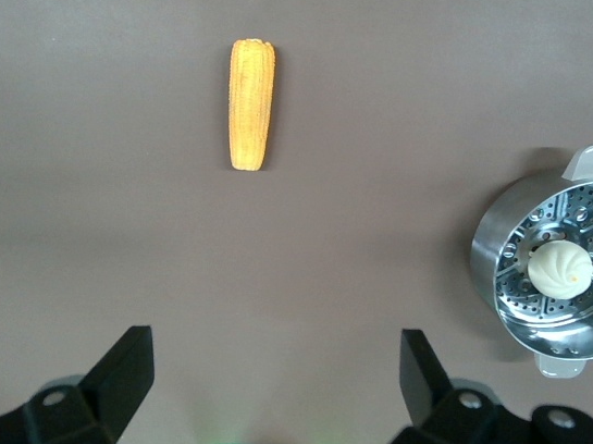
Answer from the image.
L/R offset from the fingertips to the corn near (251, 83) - left: 5 centimeters
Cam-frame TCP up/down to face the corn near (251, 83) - up
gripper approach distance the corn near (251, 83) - 34 centimeters
